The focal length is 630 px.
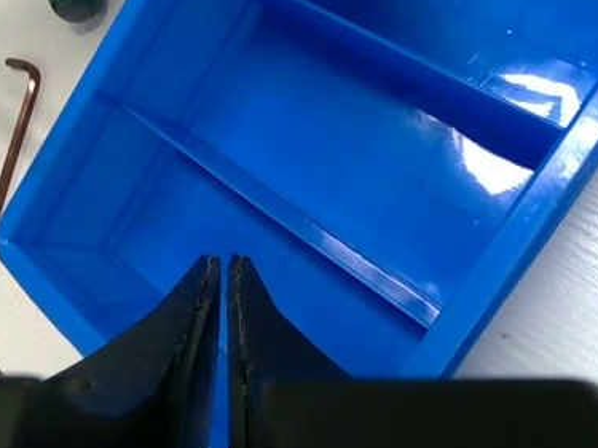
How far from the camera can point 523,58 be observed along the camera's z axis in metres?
0.281

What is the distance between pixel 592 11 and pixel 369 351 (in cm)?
17.7

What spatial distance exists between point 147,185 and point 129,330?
0.833 ft

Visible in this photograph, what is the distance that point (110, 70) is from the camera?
0.275 meters

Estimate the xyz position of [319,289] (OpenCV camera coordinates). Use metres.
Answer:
(0.009, 0.031, 0.306)

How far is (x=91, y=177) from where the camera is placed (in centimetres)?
30.4

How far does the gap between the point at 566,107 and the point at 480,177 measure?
45 millimetres

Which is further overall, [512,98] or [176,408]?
[512,98]

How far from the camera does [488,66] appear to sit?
0.941 feet

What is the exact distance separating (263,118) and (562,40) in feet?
0.475

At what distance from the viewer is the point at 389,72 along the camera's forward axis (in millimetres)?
294

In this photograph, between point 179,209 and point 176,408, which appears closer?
point 176,408

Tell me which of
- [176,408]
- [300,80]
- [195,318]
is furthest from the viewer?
[300,80]

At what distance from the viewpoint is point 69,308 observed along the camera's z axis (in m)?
0.267

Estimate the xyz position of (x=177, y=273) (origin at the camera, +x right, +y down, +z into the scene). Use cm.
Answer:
(-6.7, 2.7, 33.9)

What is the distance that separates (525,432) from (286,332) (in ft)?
0.217

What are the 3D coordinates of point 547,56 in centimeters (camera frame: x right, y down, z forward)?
(10.8, -7.3, 27.7)

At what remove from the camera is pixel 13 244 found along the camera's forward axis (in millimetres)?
285

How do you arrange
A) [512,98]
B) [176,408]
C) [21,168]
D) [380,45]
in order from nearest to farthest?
1. [176,408]
2. [380,45]
3. [512,98]
4. [21,168]

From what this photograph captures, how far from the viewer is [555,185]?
0.194 m

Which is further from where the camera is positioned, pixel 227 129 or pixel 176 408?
pixel 227 129

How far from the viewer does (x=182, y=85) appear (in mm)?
318

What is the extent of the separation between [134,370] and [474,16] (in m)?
0.263
